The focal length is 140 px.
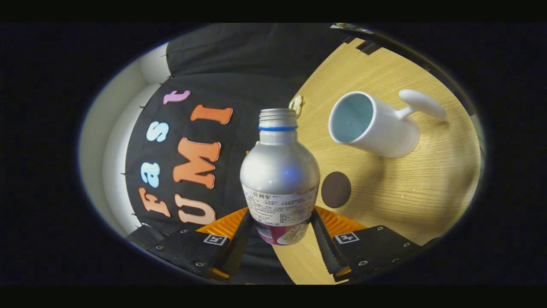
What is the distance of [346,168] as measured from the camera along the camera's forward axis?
0.672 feet

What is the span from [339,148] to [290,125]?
175 millimetres

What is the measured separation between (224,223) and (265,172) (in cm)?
6.5

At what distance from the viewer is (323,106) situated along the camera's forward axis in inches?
12.32

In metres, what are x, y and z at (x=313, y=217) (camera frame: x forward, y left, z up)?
(0.122, -0.036, -0.063)

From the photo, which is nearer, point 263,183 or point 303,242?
point 263,183

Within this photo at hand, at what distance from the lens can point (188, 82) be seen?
2.097ft

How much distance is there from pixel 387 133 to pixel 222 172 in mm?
755

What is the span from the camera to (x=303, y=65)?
633 millimetres

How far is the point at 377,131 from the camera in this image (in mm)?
83

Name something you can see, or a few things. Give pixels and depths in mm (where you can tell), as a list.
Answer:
- silver metal bottle (280, 171): 89 mm
- wooden table (410, 188)
- small dark round coaster (336, 189): 222 mm
- white cup (371, 124)

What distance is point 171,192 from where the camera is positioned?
64.7 cm

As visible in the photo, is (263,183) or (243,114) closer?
(263,183)

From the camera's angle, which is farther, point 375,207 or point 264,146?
point 375,207

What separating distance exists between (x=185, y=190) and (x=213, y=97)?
63.7cm

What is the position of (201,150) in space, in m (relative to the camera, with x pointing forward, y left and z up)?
(0.693, 0.410, 0.056)

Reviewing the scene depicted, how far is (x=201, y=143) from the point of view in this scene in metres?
0.69

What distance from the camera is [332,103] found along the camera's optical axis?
0.28 metres
